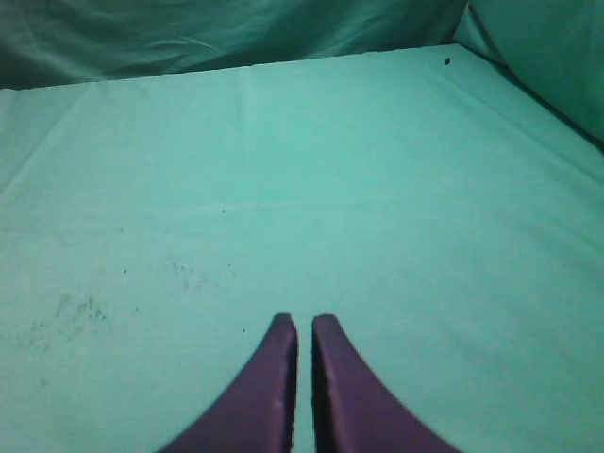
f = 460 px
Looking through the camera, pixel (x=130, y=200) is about 434 millimeters away.
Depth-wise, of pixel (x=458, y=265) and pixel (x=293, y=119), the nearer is pixel (x=458, y=265).
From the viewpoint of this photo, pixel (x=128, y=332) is 307 millimeters away.
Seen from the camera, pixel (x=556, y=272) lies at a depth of 314 millimeters.
